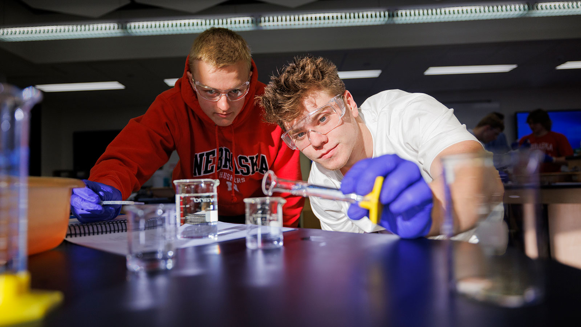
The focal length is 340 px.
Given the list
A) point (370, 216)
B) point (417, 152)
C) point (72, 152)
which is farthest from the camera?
point (72, 152)

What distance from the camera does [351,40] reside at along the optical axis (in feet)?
16.2

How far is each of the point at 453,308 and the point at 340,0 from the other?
4.94 meters

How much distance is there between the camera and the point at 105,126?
327 inches

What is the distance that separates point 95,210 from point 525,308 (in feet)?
3.68

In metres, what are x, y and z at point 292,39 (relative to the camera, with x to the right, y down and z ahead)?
(0.02, -1.80, 5.00)

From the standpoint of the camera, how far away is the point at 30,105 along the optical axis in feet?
1.40

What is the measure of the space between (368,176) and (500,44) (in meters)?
5.47

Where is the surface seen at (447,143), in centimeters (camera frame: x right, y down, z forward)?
(48, -6, 106)

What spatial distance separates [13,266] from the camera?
438 millimetres

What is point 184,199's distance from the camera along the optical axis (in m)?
1.00

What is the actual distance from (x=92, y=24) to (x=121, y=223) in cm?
405

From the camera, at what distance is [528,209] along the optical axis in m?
0.45

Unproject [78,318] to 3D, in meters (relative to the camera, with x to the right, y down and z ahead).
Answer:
(-0.23, 0.17, 0.38)

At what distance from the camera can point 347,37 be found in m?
4.94

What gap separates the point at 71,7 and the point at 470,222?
4.89 m

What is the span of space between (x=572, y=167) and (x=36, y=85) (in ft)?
27.3

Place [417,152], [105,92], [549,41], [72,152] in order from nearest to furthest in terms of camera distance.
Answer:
[417,152] → [549,41] → [105,92] → [72,152]

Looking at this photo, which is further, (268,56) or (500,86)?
(500,86)

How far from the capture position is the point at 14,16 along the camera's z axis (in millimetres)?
4543

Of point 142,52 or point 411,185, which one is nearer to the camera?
point 411,185

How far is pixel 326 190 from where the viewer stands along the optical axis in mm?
737
